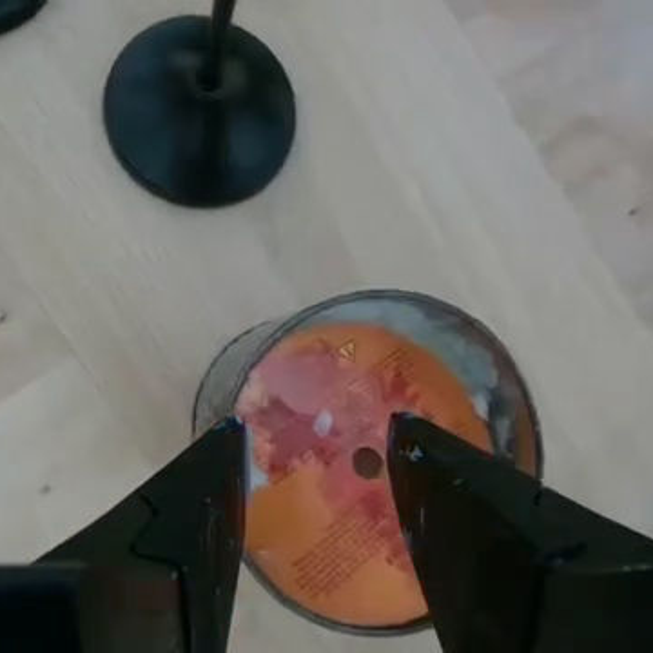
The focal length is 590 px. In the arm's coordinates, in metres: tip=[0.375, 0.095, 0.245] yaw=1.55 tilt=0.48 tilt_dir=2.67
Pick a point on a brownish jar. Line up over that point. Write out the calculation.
Brownish jar: pixel (363, 474)
Where the gripper would land: (284, 426)
Gap right in the picture: about 0.017 m
Gap up in the picture: about -0.011 m
Picture right, in the arm's axes = (cos(yaw), sin(yaw)) = (cos(1.55), sin(1.55)) = (0.021, 1.000)
Picture up, in the arm's axes = (-sin(yaw), cos(yaw)) = (-1.000, 0.021)
Move = gap right * picture right + gap up * picture up = 0.017 * (0.021, 1.000) + (-0.011) * (-1.000, 0.021) = (0.011, 0.017) m
Target = tip + move = (0.375, 0.095) + (0.011, 0.017) = (0.386, 0.112) m
Length of the move = sqrt(0.011^2 + 0.017^2) = 0.02025 m
Lined up before the move (within 0.02 m)? 0.02025 >= 0.02, so no
